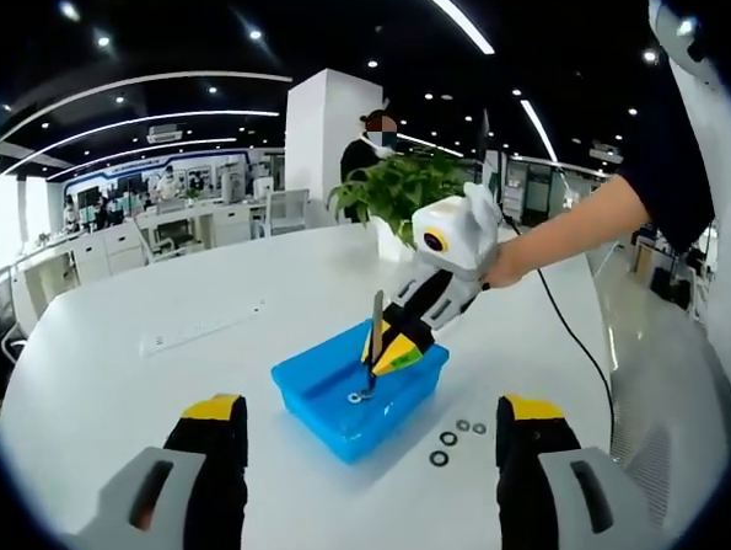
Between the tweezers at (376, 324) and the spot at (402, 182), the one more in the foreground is the tweezers at (376, 324).
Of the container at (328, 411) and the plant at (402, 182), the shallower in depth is the container.
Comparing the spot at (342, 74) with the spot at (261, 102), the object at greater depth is the spot at (261, 102).
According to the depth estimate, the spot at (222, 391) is 26.1 centimeters from the camera.
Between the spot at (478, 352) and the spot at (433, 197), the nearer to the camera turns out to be the spot at (478, 352).
